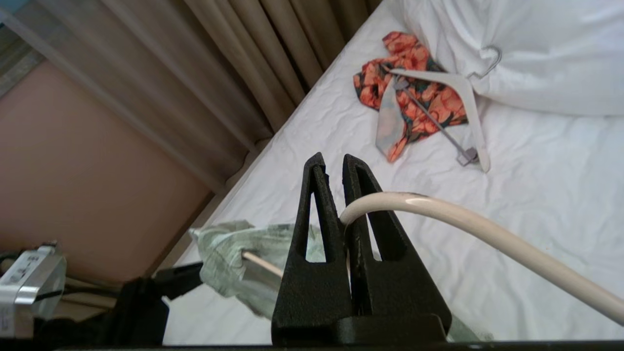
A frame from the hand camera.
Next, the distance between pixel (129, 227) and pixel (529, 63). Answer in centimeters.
roughly 176.4 cm
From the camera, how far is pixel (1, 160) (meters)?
roughly 1.132 m
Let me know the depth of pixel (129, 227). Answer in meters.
roughly 1.597 m
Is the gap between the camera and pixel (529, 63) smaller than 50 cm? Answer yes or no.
no
